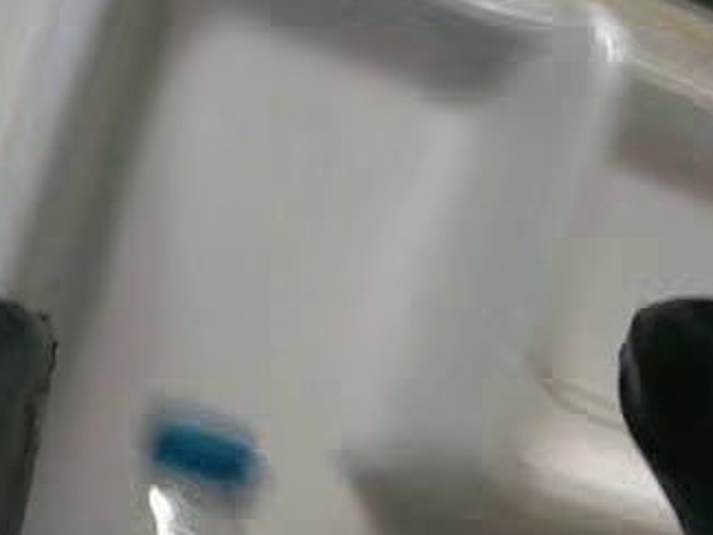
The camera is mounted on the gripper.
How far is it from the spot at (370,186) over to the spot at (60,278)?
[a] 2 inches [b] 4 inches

b

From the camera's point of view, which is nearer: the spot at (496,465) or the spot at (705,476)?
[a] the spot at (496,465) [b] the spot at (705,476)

b

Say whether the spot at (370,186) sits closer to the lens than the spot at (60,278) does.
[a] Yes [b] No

b

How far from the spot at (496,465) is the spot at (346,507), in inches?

2 inches

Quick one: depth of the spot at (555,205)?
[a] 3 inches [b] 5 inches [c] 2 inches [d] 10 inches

d

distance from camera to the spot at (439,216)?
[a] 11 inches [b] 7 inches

a

